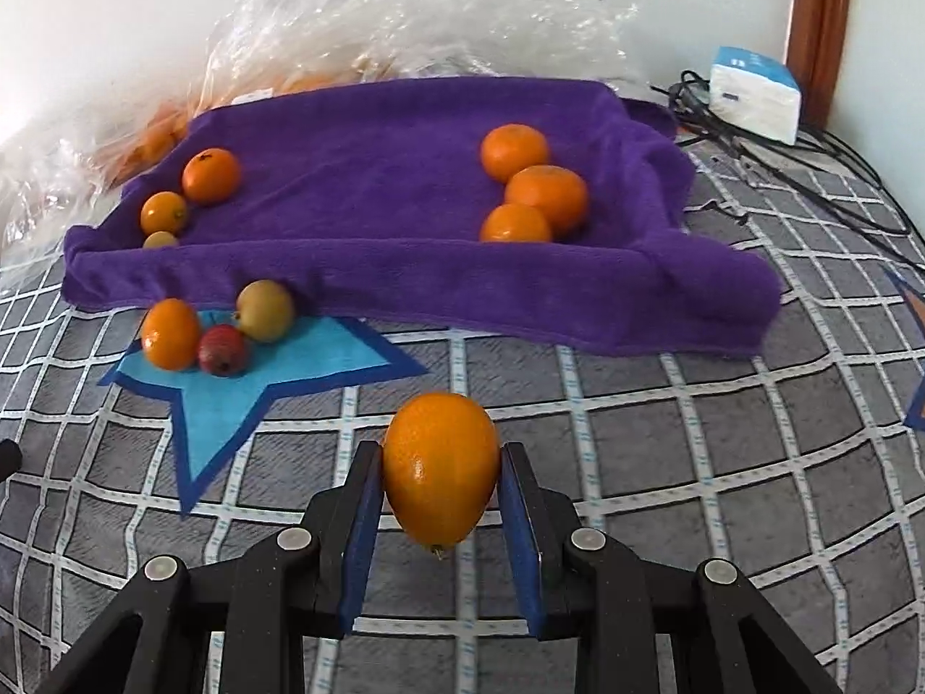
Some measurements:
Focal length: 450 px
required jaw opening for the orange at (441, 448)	2.8 cm
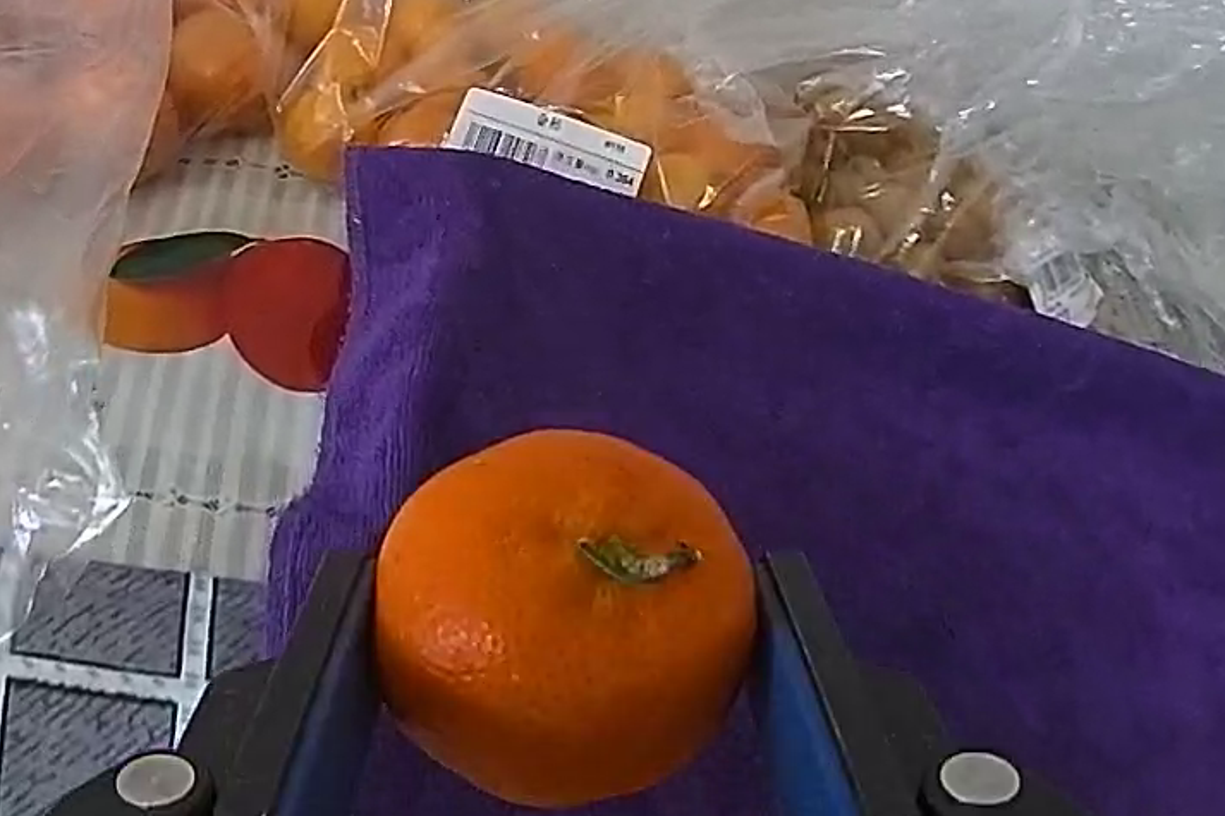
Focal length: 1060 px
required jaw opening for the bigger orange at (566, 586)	4.0 cm
